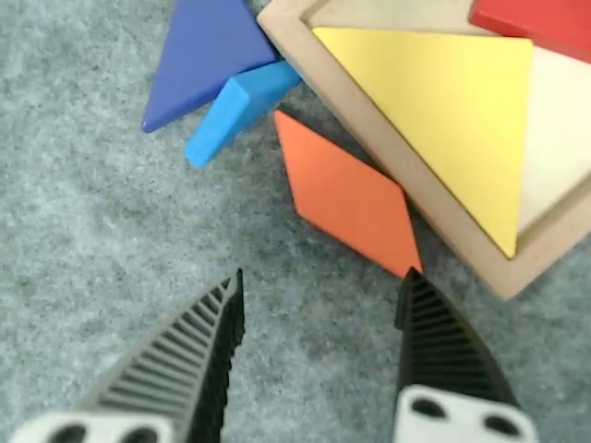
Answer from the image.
How far does the light-blue block at (x=253, y=91) extend at its longest? [cm] Format: JSON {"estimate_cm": 4.5}
If I'm looking through this camera, how far away is the blue triangle at (x=216, y=41)? [cm] Format: JSON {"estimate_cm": 13.4}
